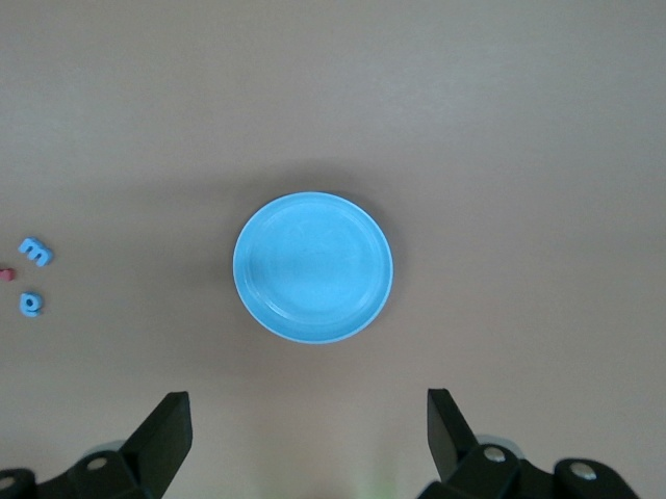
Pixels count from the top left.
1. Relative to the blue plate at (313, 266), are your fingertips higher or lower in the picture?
lower
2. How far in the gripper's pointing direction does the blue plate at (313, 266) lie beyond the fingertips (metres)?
0.354m
